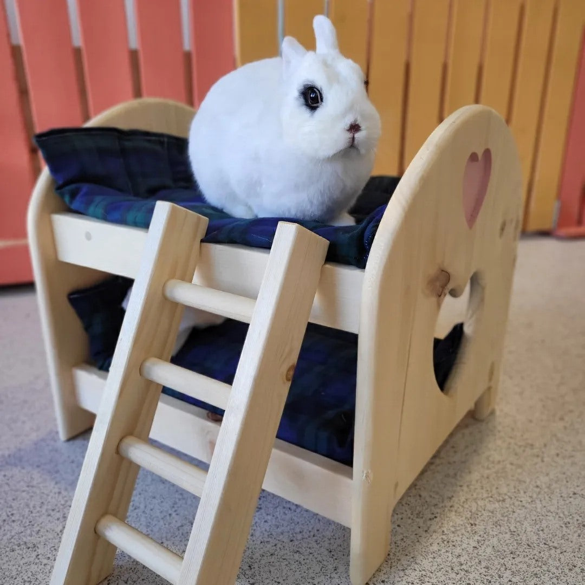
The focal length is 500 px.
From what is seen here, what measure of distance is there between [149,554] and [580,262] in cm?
238

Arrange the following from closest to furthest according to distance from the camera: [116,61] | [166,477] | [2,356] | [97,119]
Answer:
1. [166,477]
2. [97,119]
3. [2,356]
4. [116,61]

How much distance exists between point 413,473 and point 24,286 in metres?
1.82

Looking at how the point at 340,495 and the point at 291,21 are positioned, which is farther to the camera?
the point at 291,21

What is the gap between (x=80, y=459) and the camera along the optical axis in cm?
106

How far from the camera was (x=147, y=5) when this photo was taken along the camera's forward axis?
1.81 metres

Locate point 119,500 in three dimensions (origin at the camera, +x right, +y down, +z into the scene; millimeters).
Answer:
(-270, 326, 779)

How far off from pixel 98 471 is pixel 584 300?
1.86 metres

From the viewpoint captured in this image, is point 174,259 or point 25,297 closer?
point 174,259

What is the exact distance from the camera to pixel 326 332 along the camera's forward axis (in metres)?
1.15

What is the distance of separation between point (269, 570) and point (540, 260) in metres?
2.14

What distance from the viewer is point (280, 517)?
904 mm

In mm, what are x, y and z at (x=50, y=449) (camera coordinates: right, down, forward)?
(-530, 343, 1088)

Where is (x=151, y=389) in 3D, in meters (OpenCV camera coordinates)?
(-0.22, 0.15, 0.78)

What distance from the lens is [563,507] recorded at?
0.92m

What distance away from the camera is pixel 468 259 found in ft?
2.72

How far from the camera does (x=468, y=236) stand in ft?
2.66

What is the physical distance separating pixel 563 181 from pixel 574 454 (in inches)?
83.3

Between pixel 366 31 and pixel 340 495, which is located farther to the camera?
pixel 366 31

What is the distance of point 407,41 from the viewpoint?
7.31 ft

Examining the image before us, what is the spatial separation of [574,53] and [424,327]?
2.51 meters

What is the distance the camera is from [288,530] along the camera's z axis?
2.87 feet

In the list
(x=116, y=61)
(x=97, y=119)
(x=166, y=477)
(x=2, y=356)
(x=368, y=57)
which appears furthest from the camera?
(x=368, y=57)
